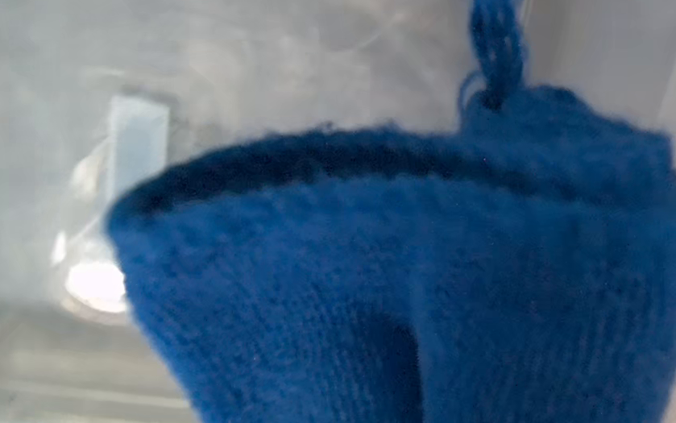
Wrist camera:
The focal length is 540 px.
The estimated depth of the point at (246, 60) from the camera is 149 millimeters.
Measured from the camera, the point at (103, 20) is 151 millimeters away.
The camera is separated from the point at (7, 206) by 168 millimeters.
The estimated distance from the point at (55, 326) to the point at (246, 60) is 90 millimeters.
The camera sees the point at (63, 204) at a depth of 167 millimeters.
